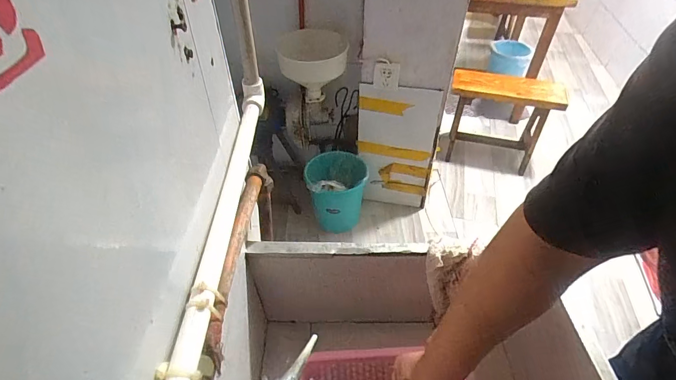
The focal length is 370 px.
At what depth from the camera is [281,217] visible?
152.8 centimetres

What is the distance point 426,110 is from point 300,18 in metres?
0.61

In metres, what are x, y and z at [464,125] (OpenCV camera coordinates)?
(0.726, -0.372, 2.114)

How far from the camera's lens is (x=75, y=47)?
15.61 inches

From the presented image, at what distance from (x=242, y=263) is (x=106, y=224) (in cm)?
20.1

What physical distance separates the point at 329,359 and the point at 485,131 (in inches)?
73.88

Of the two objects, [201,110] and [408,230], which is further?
[408,230]

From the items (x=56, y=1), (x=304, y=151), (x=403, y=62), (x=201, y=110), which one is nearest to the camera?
(x=56, y=1)

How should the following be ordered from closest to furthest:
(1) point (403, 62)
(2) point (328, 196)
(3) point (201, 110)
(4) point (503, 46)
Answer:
(3) point (201, 110), (1) point (403, 62), (2) point (328, 196), (4) point (503, 46)

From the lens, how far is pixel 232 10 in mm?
443

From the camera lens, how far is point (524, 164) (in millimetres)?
1736

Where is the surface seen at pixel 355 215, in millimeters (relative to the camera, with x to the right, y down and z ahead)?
(71, 103, 1468)

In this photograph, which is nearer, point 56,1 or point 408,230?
point 56,1

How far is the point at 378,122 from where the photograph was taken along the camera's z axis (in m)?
1.37

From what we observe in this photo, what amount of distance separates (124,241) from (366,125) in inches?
39.30

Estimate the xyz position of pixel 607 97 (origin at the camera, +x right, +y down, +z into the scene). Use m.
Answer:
(1.668, -0.573, 2.283)

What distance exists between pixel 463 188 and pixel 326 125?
745 millimetres

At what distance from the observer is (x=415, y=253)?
0.52 meters

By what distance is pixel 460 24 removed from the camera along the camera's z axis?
1135 millimetres

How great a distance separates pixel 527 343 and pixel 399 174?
1.06 meters

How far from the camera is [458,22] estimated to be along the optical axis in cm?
113.5

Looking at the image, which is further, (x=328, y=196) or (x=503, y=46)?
(x=503, y=46)

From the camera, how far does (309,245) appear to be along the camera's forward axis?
20.53 inches
